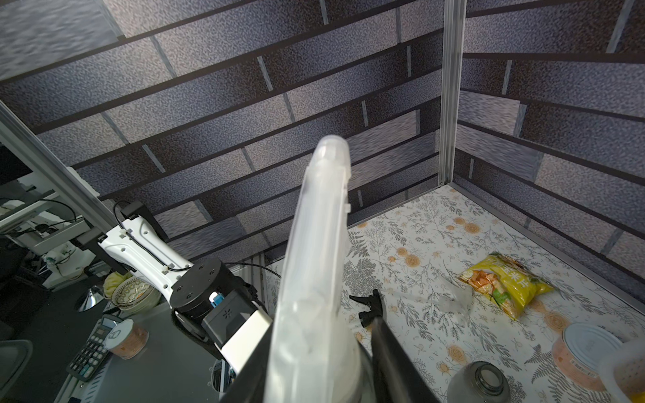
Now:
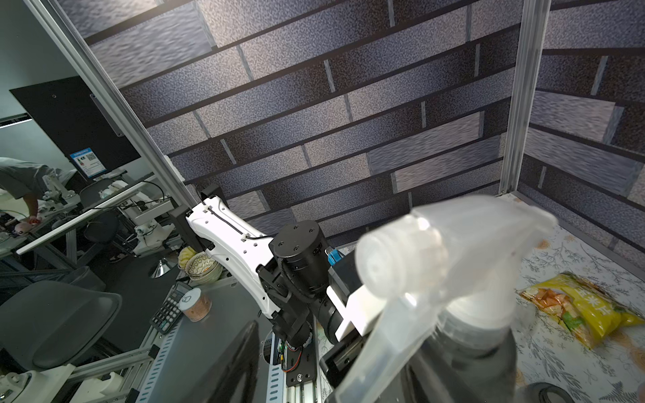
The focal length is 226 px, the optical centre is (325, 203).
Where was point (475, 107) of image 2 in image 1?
[411, 106]
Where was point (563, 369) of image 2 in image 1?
[496, 342]
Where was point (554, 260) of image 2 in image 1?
[484, 242]
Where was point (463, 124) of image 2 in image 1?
[401, 122]
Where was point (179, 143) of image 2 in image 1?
[87, 151]
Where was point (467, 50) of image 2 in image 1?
[399, 51]
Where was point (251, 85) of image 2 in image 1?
[174, 82]
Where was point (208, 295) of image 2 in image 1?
[144, 324]
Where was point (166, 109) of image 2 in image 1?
[63, 110]
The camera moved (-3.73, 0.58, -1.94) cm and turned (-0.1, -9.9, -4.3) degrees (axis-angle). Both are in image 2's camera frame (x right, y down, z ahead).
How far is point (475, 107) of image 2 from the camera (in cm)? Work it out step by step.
In image 1: (411, 106)
Lens distortion: small, but non-square pixels can throw off triangulation
Estimated depth ≈ 64.9 cm
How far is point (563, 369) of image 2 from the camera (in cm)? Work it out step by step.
In image 1: (496, 342)
Lens distortion: small, but non-square pixels can throw off triangulation
Estimated depth ≈ 40.1 cm
